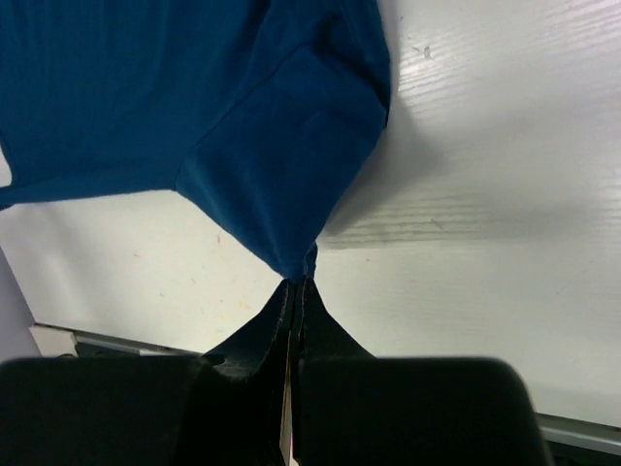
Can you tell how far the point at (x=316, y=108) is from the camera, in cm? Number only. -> 22.1
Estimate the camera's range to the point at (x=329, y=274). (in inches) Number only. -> 12.0
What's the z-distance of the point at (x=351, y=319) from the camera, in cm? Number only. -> 31.1
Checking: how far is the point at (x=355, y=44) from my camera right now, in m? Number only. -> 0.224
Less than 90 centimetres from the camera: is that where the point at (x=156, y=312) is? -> Yes.
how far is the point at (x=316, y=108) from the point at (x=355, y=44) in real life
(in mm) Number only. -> 45
